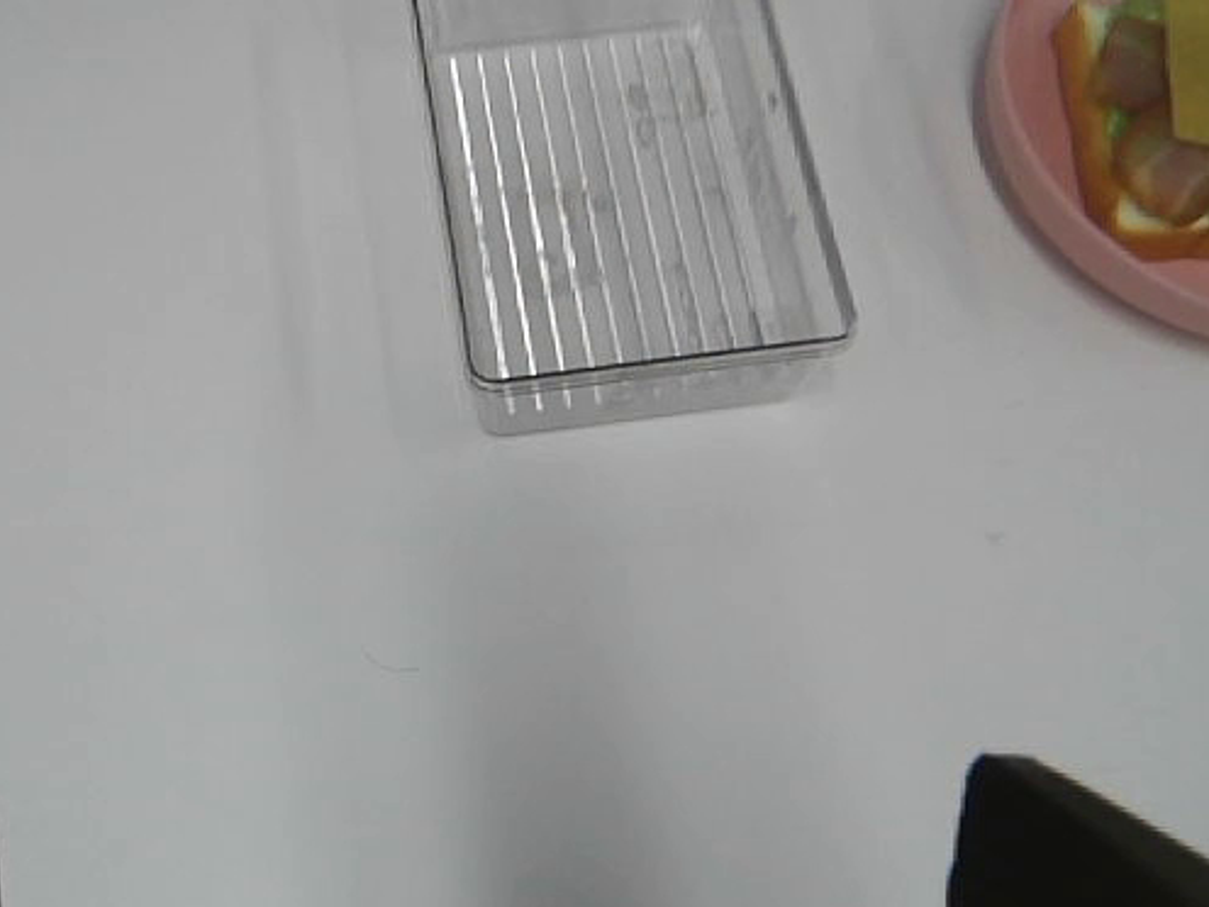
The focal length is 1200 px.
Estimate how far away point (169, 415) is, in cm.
44.4
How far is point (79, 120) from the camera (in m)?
0.488
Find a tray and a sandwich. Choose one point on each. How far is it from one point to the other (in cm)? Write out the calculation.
Tray: pixel (634, 206), depth ≈ 47.8 cm
Sandwich: pixel (1168, 125), depth ≈ 45.0 cm
Offset across the image ≈ 19.5 cm
Depth offset = 47.8 − 45.0 = 2.8 cm
Distance = √(offset across the image² + depth offset²) = √(19.5² + 2.8²) = 19.7 cm
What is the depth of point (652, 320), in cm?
46.0
